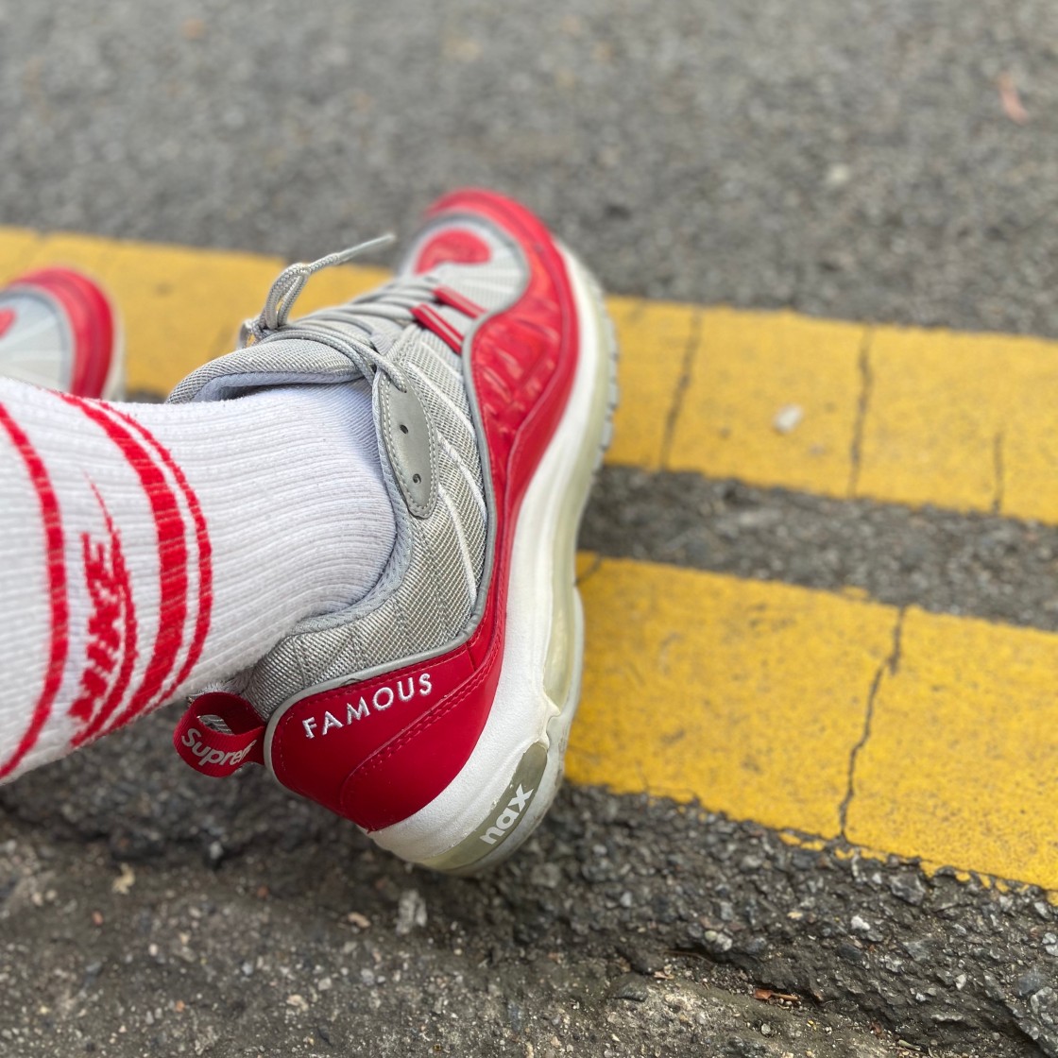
Q1. I'm checking: the rubber outsole seen at [563, 662] further than 1 m from the camera?
A1. no

Q2. What distance separates the red and grey sneaker seen at [461, 555] from the rubber outsole seen at [563, 662]? Report lengths in metres.
A2. From the red and grey sneaker seen at [461, 555] to the rubber outsole seen at [563, 662] it is 0.067 m.

Q3. What is the direct line distance between the white midsole seen at [523, 624] and the mesh upper panel seen at [424, 545]? Report lengths in metres.
A3. As the crow flies, the white midsole seen at [523, 624] to the mesh upper panel seen at [424, 545] is 0.066 m.

Q4. Let me know whether the mesh upper panel seen at [424, 545] is farther from the camera than 0.4 m.
A4. yes

Q5. What's the depth to the grey shoelace seen at [343, 317]? Report lengths in metres.
A5. The depth of the grey shoelace seen at [343, 317] is 0.633 m.

Q6. How far is the red and grey sneaker seen at [461, 555] from me, looking through this camera? Report lengths in metres.
A6. The z-distance from the camera to the red and grey sneaker seen at [461, 555] is 0.590 m.

